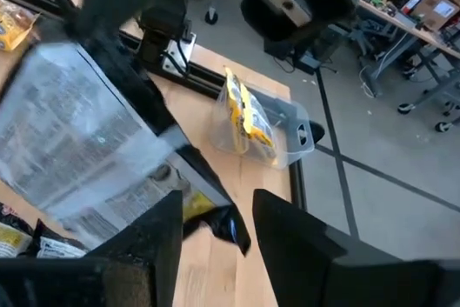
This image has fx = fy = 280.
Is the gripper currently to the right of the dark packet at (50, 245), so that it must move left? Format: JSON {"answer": true}
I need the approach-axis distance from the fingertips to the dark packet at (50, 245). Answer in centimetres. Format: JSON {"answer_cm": 12.5}
